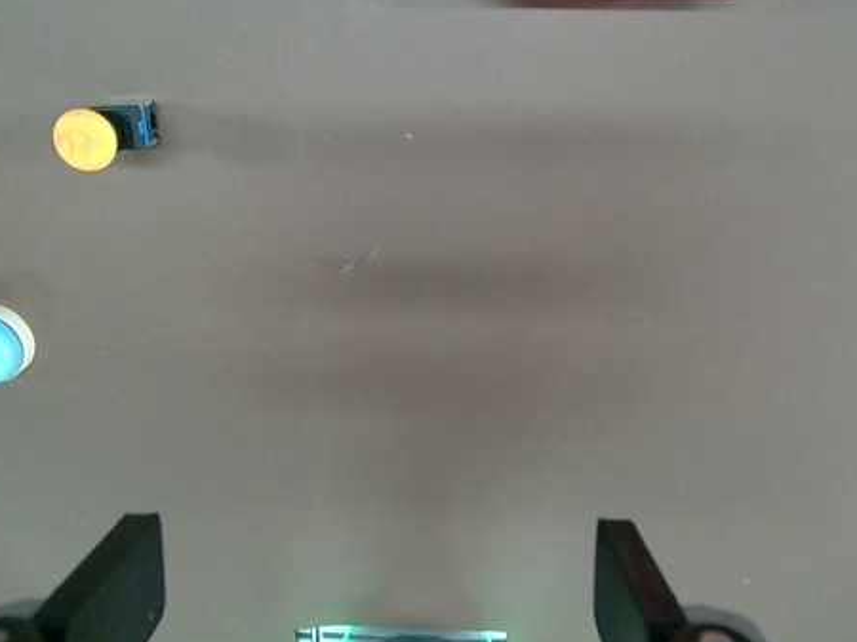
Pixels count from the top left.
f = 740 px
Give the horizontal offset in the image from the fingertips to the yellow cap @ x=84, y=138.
Looks like 20.4 cm left.

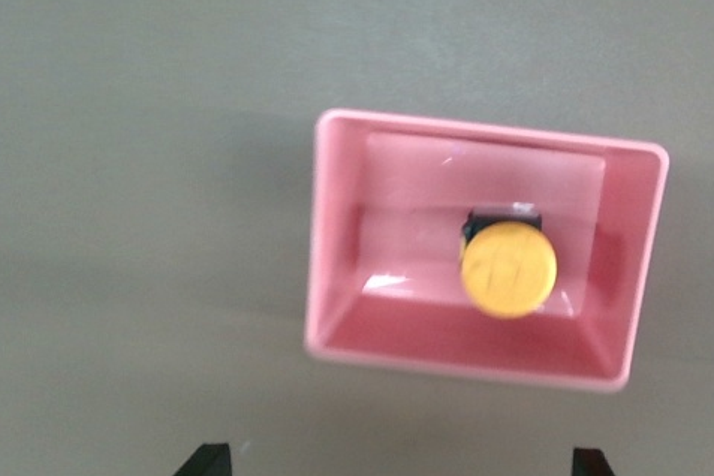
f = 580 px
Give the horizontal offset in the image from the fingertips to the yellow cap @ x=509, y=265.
Looks like 3.8 cm right.

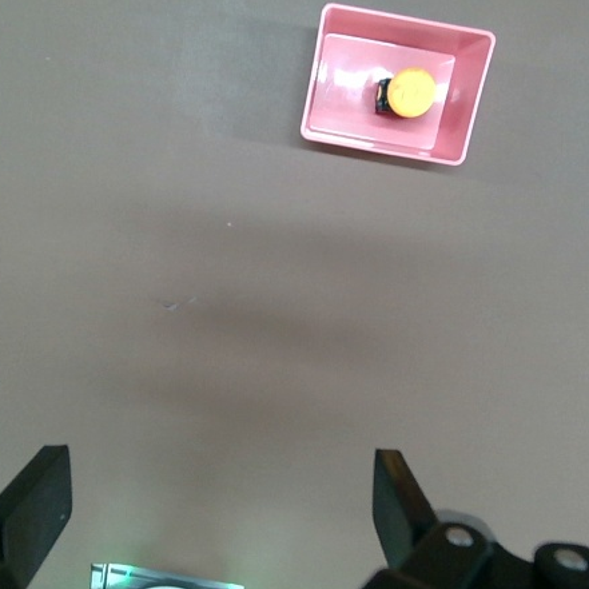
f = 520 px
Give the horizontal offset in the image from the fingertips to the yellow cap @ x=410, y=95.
Looks like 13.5 cm right.

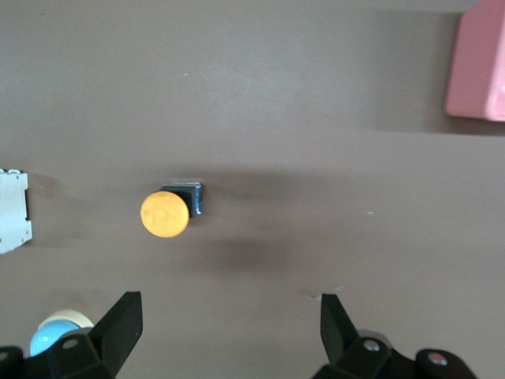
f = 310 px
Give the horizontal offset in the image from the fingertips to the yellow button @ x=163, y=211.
Looks like 6.2 cm left.

